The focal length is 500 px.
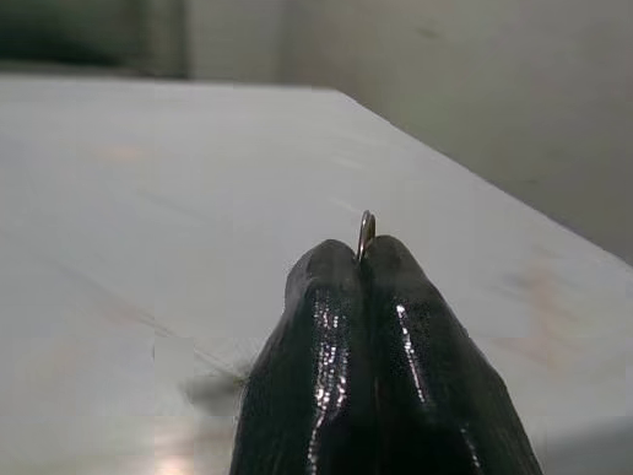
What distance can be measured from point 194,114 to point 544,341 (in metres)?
0.663

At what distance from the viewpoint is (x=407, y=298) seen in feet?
0.239

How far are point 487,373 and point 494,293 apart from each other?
0.291 m

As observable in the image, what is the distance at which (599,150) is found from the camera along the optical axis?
2.609ft

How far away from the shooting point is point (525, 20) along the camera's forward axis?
84.4cm

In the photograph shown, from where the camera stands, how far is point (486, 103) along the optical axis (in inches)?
36.24

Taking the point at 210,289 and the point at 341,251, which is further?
the point at 210,289

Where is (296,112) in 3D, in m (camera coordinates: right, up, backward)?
(-0.034, 0.206, -0.820)

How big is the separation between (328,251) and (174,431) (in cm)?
15.1

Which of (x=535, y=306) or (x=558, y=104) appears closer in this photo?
(x=535, y=306)

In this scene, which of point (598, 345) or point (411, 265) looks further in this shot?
point (598, 345)

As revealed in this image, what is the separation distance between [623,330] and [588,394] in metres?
0.083

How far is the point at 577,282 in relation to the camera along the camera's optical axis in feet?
1.208

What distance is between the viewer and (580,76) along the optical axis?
31.36 inches

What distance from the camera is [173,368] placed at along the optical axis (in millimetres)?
239

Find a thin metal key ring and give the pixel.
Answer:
[366,231]

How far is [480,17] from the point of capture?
0.921 m

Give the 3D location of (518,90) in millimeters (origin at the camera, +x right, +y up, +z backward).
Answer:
(347, 254, -861)
